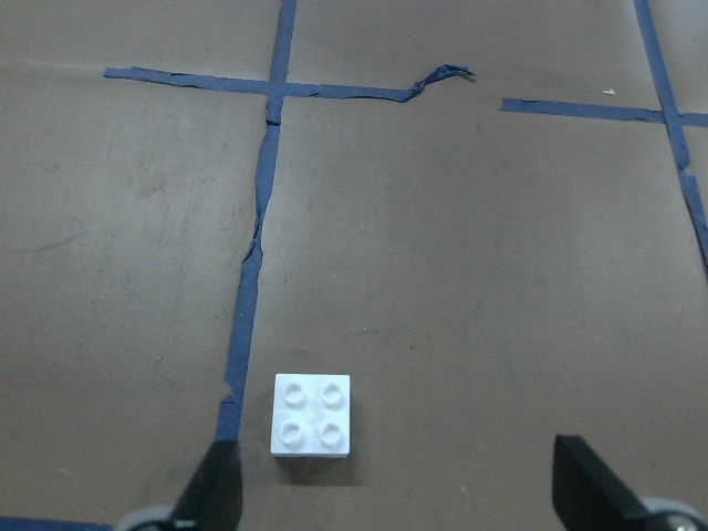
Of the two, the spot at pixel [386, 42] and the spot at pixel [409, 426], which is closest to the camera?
Going with the spot at pixel [409, 426].

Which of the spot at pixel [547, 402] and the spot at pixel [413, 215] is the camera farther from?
It would be the spot at pixel [413, 215].

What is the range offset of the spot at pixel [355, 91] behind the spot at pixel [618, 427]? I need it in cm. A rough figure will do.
7 cm farther.

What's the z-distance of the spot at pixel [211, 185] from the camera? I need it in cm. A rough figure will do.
Around 28 cm.

